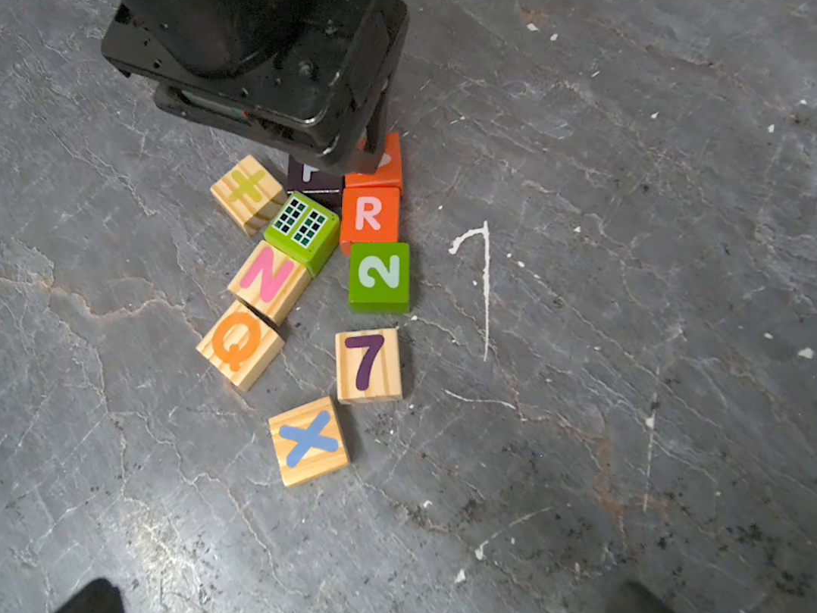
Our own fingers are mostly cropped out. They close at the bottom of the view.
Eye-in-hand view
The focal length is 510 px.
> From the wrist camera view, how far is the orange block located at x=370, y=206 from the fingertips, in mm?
Around 192 millimeters
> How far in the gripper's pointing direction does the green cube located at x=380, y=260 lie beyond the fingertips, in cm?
Around 17.0 centimeters
